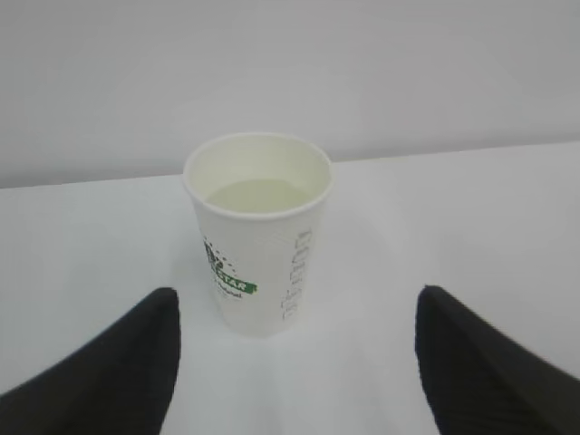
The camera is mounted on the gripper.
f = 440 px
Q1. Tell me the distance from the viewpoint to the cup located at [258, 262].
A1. 24.7 centimeters

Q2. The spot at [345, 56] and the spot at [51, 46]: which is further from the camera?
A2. The spot at [345, 56]

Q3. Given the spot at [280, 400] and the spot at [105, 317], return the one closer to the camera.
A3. The spot at [280, 400]

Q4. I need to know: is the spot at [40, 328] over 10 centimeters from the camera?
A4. Yep

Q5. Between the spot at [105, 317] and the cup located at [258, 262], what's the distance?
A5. 13.9 centimeters

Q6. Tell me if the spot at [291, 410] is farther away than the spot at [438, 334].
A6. Yep

